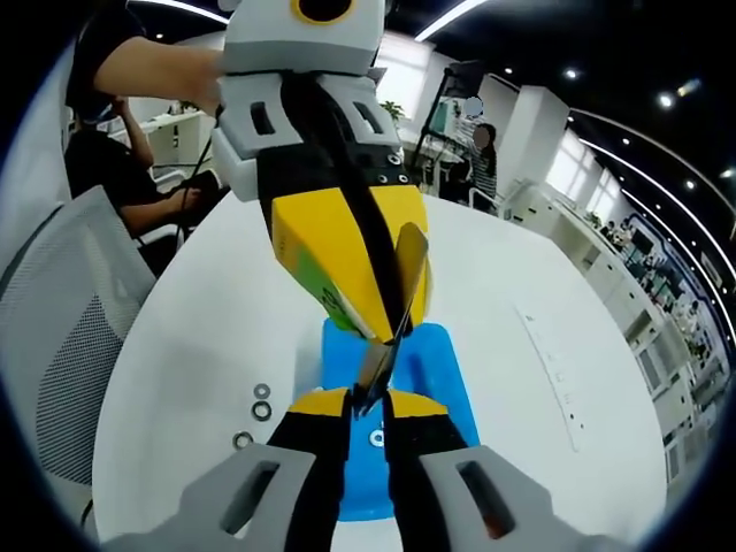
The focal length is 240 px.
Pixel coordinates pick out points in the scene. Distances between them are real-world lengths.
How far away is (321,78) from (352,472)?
0.880 ft

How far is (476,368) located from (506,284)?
0.247m

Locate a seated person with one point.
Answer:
[139, 190]

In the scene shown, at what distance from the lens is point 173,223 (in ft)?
1.828

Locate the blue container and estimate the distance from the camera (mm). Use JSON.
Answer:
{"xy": [443, 368], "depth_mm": 217}

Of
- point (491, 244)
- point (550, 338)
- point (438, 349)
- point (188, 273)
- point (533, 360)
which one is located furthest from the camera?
point (491, 244)

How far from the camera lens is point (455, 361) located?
0.206 meters

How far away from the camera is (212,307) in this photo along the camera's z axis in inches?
9.30

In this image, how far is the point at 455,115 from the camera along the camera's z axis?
57.76 inches

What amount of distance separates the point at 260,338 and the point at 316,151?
21.3 centimetres

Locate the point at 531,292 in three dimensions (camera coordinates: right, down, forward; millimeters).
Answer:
(357, 27, 450)

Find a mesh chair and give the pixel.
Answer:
[58,323]

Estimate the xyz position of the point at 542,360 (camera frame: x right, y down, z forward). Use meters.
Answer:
(0.278, 0.129, 0.304)

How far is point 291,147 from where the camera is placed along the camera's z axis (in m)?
0.068

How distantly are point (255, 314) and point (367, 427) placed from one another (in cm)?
16.8

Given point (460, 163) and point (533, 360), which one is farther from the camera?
point (460, 163)

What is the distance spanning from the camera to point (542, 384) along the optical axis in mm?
268

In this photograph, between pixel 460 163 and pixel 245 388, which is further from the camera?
pixel 460 163

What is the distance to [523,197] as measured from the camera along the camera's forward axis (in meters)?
1.946

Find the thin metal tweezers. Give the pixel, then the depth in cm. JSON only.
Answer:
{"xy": [376, 366], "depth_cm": 8.0}

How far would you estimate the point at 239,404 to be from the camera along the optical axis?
17.3 cm
